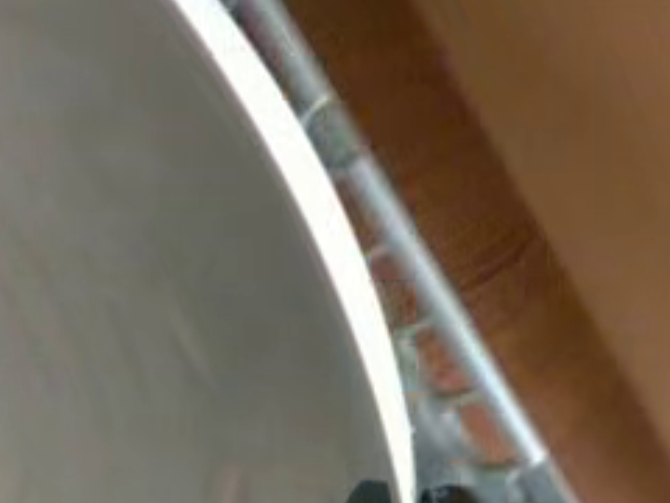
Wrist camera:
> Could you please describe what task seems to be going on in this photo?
The robot seems to be moving a plate-like object into or out of a wire rack.
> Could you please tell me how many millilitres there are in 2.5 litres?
There are 2,500 millilitres in 2.5 litres.
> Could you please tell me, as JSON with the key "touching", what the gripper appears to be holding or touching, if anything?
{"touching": "a large round plate-like object with a bright rim"}
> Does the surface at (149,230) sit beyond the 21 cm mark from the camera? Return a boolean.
False
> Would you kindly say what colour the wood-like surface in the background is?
Reddish brown
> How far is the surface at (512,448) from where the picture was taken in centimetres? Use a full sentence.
The surface at (512,448) lies at roughly 40.4 cm from the camera.
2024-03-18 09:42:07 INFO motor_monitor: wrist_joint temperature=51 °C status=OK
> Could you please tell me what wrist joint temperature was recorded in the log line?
The recorded wrist joint temperature was 51 °C.
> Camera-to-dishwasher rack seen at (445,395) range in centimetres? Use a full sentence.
Along the camera's viewing axis, the dishwasher rack seen at (445,395) is 42.1 cm out.
